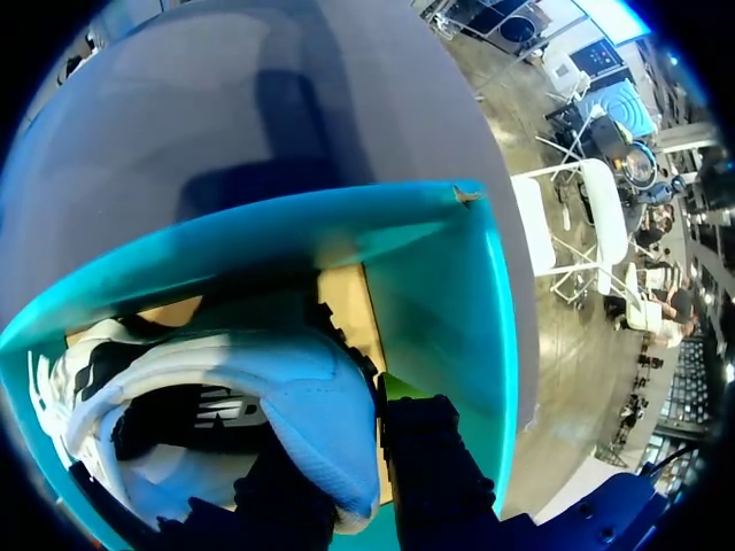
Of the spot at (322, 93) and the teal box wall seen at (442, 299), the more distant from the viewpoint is the spot at (322, 93).
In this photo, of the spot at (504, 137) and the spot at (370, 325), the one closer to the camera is the spot at (370, 325).
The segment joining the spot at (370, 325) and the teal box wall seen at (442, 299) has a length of 10.6 cm.
